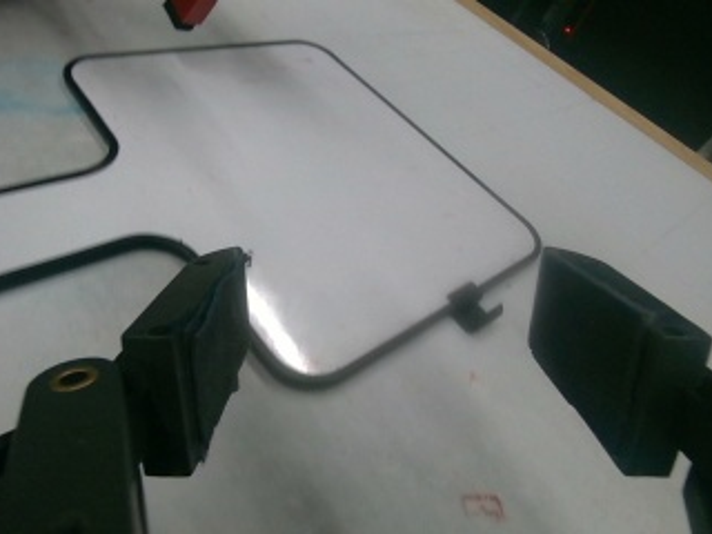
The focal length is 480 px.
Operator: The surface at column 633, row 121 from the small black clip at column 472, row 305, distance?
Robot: 36.3 cm
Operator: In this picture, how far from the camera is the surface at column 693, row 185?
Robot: 34.9 cm
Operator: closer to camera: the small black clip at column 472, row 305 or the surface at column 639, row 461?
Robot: the surface at column 639, row 461
